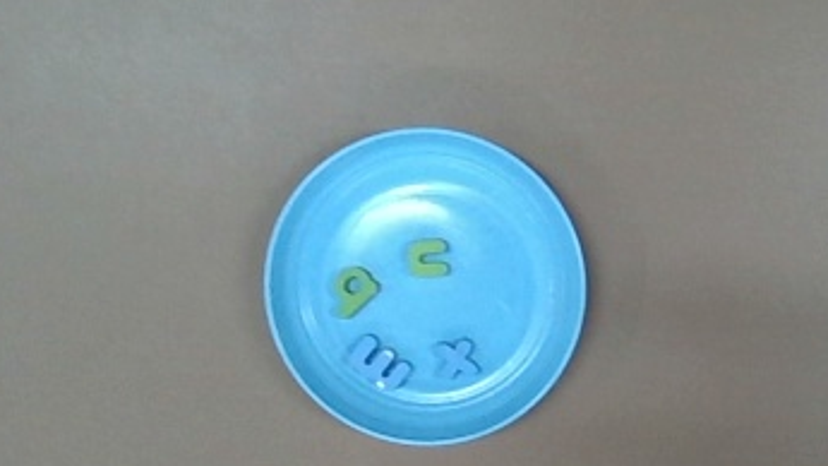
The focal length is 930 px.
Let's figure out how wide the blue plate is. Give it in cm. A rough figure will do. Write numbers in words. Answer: twenty centimetres
